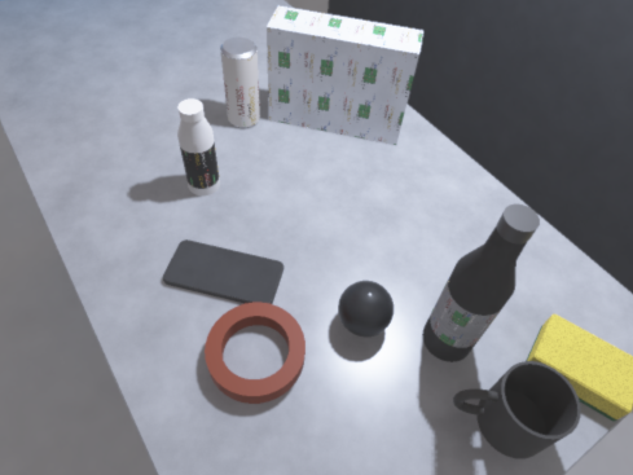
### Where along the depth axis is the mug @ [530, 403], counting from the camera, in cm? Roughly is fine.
55

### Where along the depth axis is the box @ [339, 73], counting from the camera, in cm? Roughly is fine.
71

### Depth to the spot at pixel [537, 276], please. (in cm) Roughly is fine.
66

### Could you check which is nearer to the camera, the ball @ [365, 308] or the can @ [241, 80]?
ball

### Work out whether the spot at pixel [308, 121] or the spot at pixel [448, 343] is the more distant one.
spot at pixel [308, 121]

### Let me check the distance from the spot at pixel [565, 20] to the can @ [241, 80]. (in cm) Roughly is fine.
63

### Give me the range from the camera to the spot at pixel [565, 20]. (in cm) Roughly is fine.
92

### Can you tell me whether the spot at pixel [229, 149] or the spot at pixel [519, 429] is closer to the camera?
spot at pixel [519, 429]

